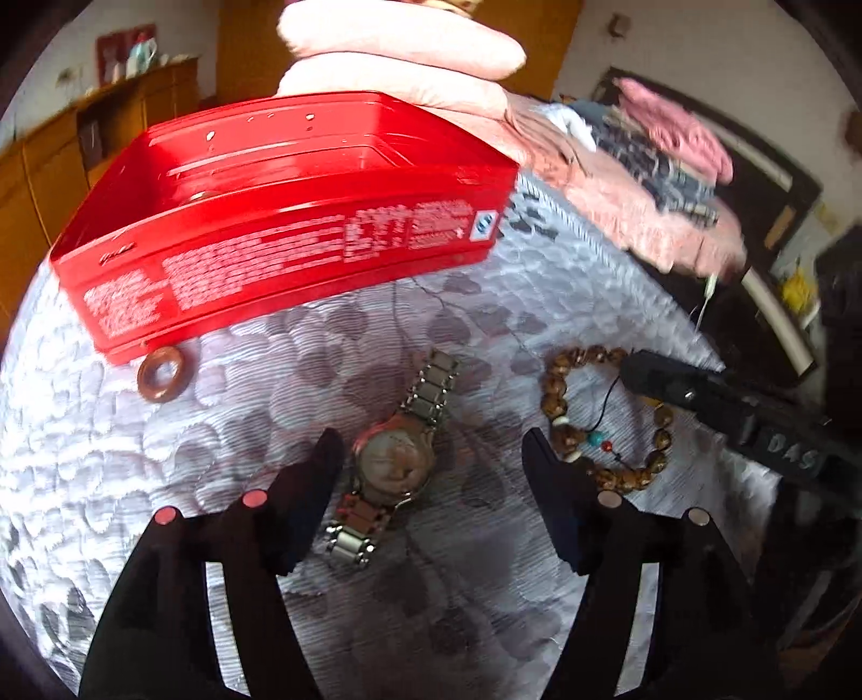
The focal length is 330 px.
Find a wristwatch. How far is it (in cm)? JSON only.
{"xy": [393, 455], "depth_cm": 11.1}
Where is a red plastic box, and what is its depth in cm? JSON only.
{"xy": [237, 212], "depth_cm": 10.2}
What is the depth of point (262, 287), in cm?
13.7
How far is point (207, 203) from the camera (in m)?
0.092
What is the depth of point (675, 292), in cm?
103.8
